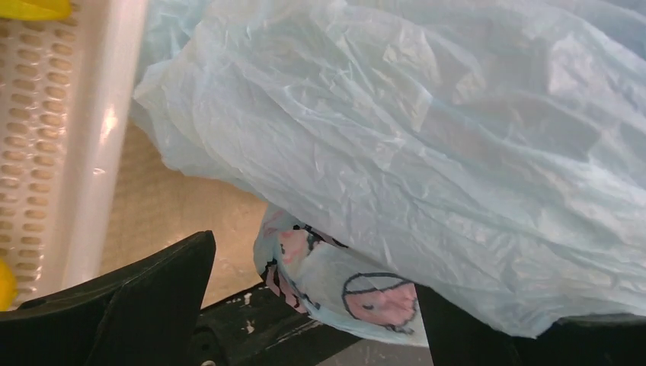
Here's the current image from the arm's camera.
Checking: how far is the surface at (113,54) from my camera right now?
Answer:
Maybe 0.145 metres.
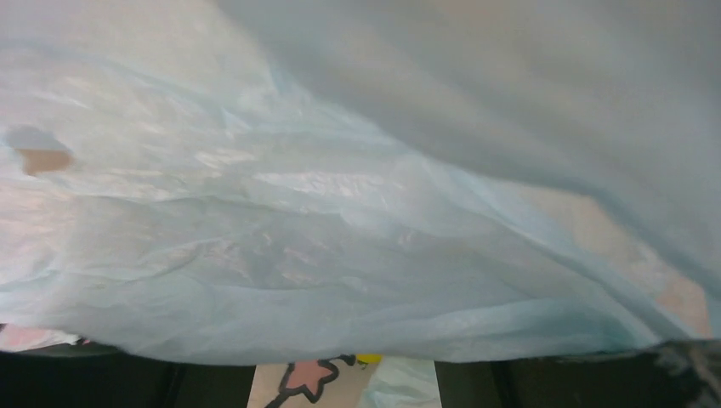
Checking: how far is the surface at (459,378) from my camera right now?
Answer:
Maybe 0.090 metres.
